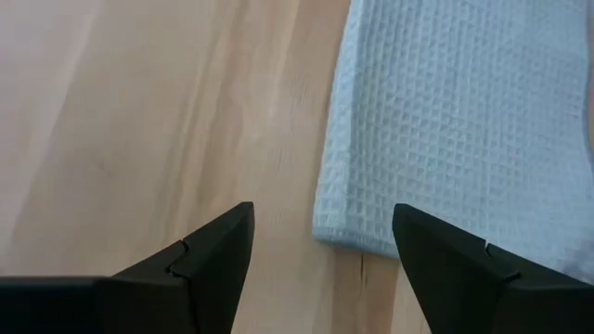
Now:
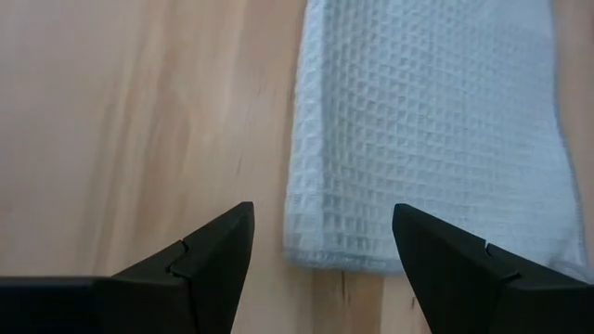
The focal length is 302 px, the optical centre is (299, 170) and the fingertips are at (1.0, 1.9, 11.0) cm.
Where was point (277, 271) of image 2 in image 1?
[306, 246]
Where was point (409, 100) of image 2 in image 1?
[433, 110]
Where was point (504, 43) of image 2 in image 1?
[532, 61]
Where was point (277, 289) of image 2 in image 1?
[305, 261]
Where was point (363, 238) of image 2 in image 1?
[381, 225]
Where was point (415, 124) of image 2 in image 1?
[437, 132]
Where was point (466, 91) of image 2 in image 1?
[489, 104]
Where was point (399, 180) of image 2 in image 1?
[418, 180]
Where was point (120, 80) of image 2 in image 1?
[192, 83]
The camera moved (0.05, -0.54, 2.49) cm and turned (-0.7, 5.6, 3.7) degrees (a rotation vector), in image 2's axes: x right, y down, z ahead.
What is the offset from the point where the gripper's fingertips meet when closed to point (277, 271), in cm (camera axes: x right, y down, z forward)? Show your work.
Match in image 1: (306, 246)
Lens distortion: small
Without the rotation = (306, 246) rotated by (0.7, -5.6, -3.7) degrees = (281, 243)
Parallax in y = 243 - 271 = -28 px
Pixels from centre = 243 - 170 = 73 px
Depth = (focal length * move down - pixels from centre * move ahead) / parallax = (302 * (-0.54) - 73 * 2.49) / (-28) = (-163.08 - 181.77) / (-28) = -344.85 / (-28) = 12.3 cm
Right of the camera = (x - centre x) * depth / focal length = (277 - 299) * 12.3 / 302 = -0.9 cm
Down from the camera = (y - centre y) * depth / focal length = (271 - 170) * 12.3 / 302 = 4.1 cm
From the fingertips = (right, down, depth) - fingertips = (-0.9, 4.1, 12.3) - (1.0, 1.9, 11.0) = (-1.9, 2.2, 1.3) cm
Between the fingers? no
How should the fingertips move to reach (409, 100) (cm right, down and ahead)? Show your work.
Match in image 1: (433, 110)
Lens distortion: small
Without the rotation = (433, 110) rotated by (0.7, -5.6, -3.7) degrees = (395, 101)
Parallax in x = 395 - 409 = -14 px
Pixels from centre = 395 - 299 = 96 px
Depth = (focal length * move right - pixels from centre * move ahead) / parallax = (302 * 0.05 - 96 * 2.49) / (-14) = (15.1 - 239.04) / (-14) = -223.94 / (-14) = 16.0 cm
Right of the camera = (x - centre x) * depth / focal length = (409 - 299) * 16.0 / 302 = 5.8 cm
Down from the camera = (y - centre y) * depth / focal length = (100 - 170) * 16.0 / 302 = -3.7 cm
From the fingertips = (right, down, depth) - fingertips = (5.8, -3.7, 16.0) - (1.0, 1.9, 11.0) = (4.8, -5.6, 5.0) cm
Between the fingers? no
